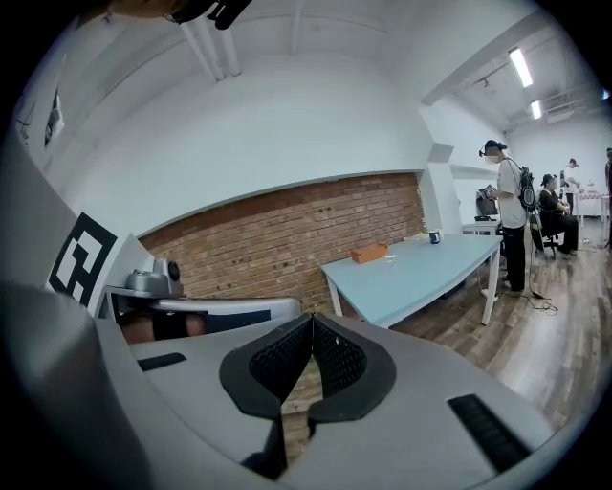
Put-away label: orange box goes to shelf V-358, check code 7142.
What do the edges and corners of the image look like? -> The corners are black and the view looks curved, as if taken through a fisheye lens.
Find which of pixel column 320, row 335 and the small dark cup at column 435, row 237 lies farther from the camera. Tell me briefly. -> My answer is the small dark cup at column 435, row 237.
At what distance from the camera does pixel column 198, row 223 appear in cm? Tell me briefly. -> 102.9 centimetres.
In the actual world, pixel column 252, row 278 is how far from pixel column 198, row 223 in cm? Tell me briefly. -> I get 66.3 centimetres.
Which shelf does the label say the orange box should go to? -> Shelf V-358
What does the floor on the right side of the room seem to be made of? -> It seems to be made of wood or wood-look planks.
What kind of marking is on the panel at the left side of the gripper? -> A black and white square marker
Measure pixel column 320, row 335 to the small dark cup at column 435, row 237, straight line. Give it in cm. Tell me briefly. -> Looks like 122.4 centimetres.
